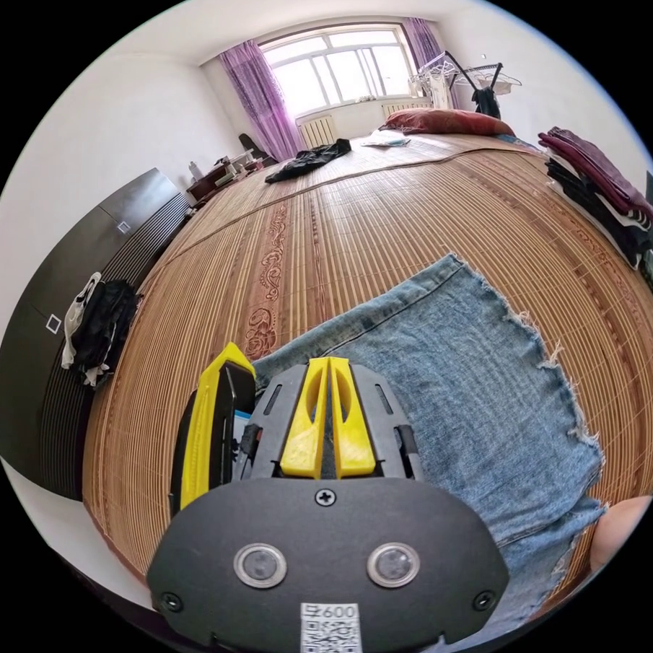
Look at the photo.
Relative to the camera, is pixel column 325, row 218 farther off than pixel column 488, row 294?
Yes
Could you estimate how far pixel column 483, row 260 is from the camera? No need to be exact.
The camera sees pixel column 483, row 260 at a depth of 25 cm.
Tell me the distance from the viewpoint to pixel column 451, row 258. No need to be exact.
The range from the camera to pixel column 451, row 258 is 26 cm.
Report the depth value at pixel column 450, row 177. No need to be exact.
Measured from the camera, pixel column 450, row 177 is 41 cm away.
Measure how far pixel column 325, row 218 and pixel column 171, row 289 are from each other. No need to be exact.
Going straight from pixel column 325, row 218 to pixel column 171, row 289 covers 54 cm.
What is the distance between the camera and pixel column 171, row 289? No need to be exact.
Pixel column 171, row 289 lies at roughly 55 cm from the camera.
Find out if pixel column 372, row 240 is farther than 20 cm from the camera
Yes
